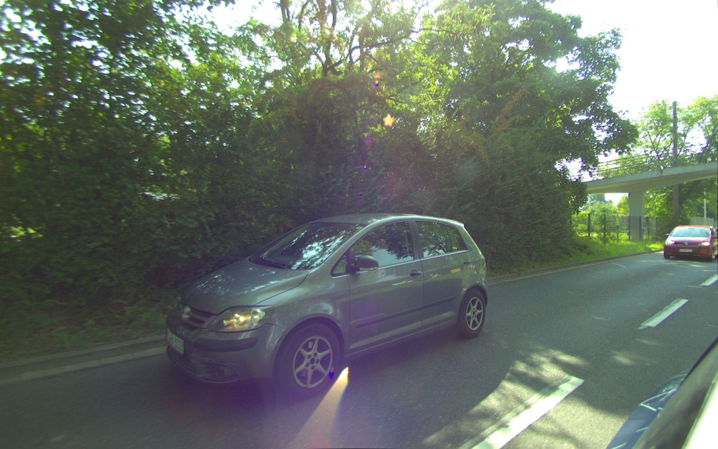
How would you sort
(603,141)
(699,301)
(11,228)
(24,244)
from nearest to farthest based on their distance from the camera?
(24,244)
(11,228)
(699,301)
(603,141)

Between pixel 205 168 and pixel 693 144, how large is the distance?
39463 millimetres

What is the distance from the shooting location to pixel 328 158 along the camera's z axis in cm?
666

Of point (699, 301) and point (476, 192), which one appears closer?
point (699, 301)

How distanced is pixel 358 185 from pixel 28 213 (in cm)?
493

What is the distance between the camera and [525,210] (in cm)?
1208

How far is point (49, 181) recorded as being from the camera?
437cm

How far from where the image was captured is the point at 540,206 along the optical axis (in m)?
12.3

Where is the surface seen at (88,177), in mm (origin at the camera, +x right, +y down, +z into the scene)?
(-3250, -499, 4540)

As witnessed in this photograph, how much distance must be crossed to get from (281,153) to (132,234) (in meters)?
2.73

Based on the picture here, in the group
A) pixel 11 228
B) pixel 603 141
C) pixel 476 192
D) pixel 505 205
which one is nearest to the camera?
pixel 11 228

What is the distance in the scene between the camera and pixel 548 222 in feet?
42.5

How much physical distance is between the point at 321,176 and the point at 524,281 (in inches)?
227

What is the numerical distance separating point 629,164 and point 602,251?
895 inches

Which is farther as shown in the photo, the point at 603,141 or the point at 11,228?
the point at 603,141

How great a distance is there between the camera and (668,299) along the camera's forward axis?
7156 millimetres

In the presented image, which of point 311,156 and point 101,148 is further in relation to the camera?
point 311,156

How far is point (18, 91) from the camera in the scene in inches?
181

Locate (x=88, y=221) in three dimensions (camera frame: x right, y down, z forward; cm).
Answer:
(-325, 1, 454)

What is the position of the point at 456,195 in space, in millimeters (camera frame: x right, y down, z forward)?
(2594, -601, 9379)

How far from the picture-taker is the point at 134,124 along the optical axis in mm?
4872

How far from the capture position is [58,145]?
4871 mm

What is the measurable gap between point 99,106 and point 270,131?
2.61m
